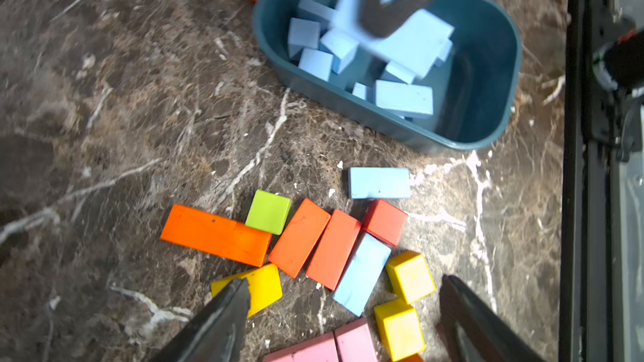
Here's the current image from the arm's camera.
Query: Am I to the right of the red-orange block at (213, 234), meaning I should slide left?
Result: yes
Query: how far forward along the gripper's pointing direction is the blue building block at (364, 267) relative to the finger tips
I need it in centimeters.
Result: 8.7 cm
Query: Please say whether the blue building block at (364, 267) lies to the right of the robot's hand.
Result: yes
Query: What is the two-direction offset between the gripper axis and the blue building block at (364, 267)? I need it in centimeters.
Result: right by 2.2 cm; down by 9.9 cm
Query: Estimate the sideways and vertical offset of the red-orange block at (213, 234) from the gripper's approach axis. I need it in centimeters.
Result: left by 11.0 cm; down by 6.8 cm
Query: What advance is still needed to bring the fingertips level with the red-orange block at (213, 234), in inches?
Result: 3.7 in
